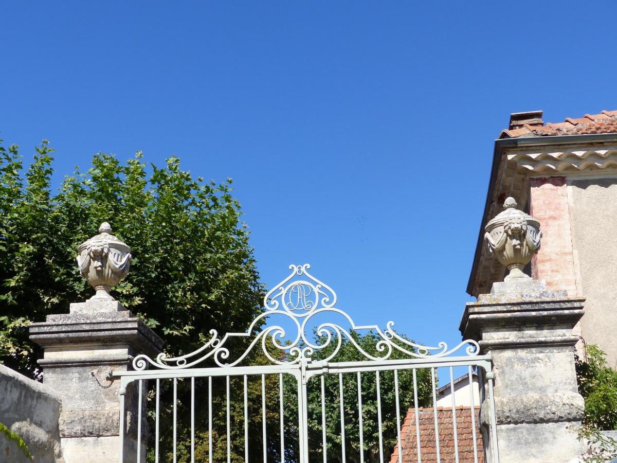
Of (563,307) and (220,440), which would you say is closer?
(563,307)

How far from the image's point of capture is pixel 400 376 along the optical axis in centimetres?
2352

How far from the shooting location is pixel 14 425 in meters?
5.01

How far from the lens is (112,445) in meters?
5.61

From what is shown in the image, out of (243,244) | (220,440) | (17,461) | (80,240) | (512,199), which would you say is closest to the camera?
(17,461)

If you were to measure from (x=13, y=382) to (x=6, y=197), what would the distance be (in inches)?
343

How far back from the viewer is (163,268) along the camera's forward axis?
13.2m

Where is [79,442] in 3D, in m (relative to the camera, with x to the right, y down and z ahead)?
(-1.77, 1.63, 5.64)

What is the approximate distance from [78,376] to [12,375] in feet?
2.69

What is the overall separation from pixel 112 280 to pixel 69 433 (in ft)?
4.10

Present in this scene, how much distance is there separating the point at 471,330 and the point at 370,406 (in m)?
16.1

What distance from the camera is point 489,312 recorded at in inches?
223

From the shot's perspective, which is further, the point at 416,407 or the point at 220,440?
the point at 220,440

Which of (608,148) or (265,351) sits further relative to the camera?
(608,148)

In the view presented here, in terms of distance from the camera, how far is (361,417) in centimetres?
540

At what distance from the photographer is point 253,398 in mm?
23469

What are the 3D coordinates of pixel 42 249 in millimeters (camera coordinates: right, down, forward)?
(-4549, 304, 12484)

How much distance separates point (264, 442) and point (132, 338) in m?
1.32

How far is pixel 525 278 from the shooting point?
5.85m

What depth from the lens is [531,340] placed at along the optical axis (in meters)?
5.64

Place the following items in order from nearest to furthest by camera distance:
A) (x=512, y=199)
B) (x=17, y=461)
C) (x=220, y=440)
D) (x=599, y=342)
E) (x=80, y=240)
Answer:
1. (x=17, y=461)
2. (x=512, y=199)
3. (x=599, y=342)
4. (x=80, y=240)
5. (x=220, y=440)

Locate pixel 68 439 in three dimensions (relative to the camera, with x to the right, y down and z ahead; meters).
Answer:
(-1.85, 1.61, 5.64)

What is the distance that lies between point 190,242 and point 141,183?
1596 mm
